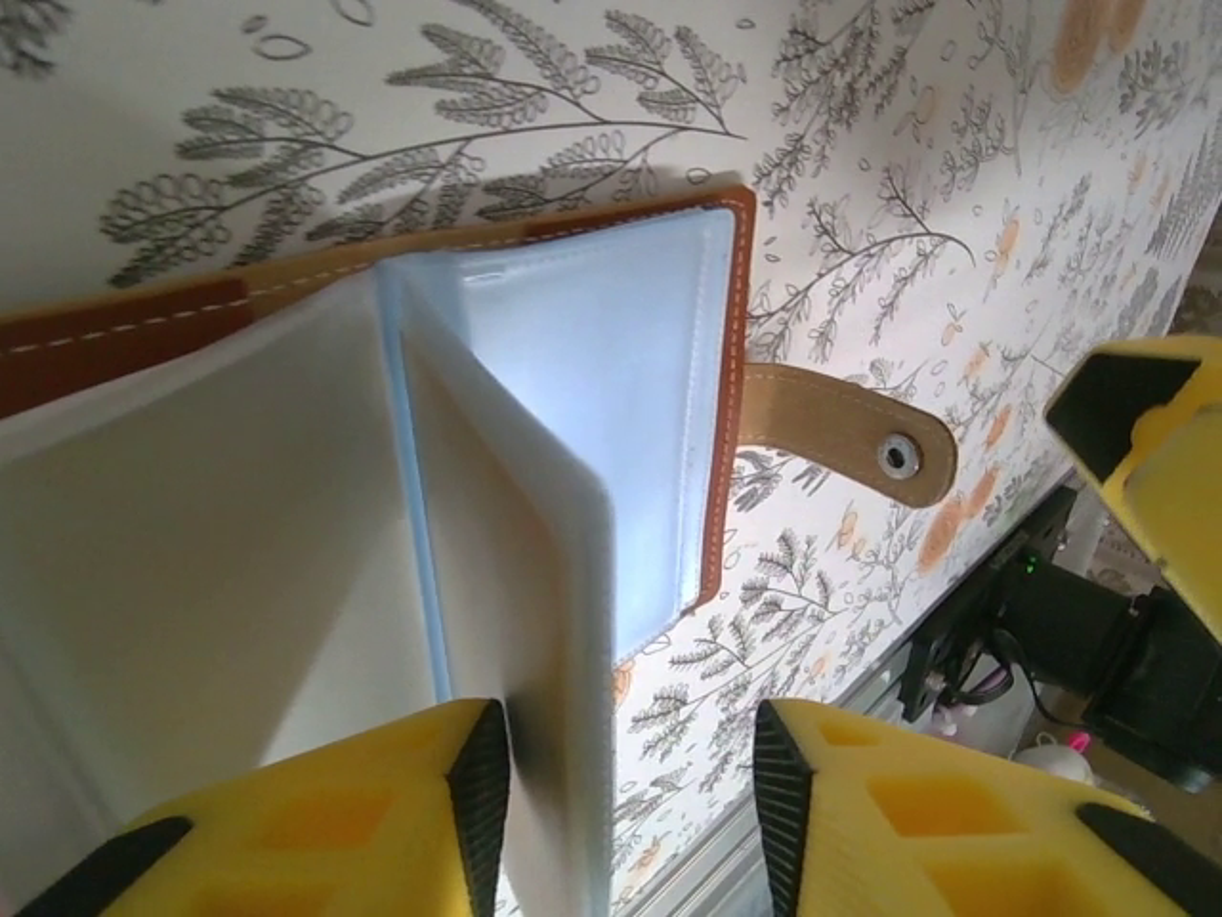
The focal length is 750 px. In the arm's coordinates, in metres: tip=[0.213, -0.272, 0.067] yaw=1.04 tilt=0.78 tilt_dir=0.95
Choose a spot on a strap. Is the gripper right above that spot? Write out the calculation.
Strap: at (841, 430)
Where the gripper would land: (457, 591)
Error right in the image ≈ 0.089 m
Error up in the image ≈ 0.001 m
Image right, in the arm's axes = (cos(yaw), sin(yaw)) = (cos(1.04), sin(1.04)) = (0.506, 0.862)
Image up, in the arm's axes = (-sin(yaw), cos(yaw)) = (-0.862, 0.506)
Move = error right × image right + error up × image up = 0.089 × (0.506, 0.862) + 0.001 × (-0.862, 0.506) = (0.044, 0.077) m
Goal = tip + move = (0.213, -0.272) + (0.044, 0.077) = (0.257, -0.195) m
Distance to move = √(0.044² + 0.077²) = 0.089 m
Lined up (within 0.02 m)? 0.089 ≥ 0.02, so no
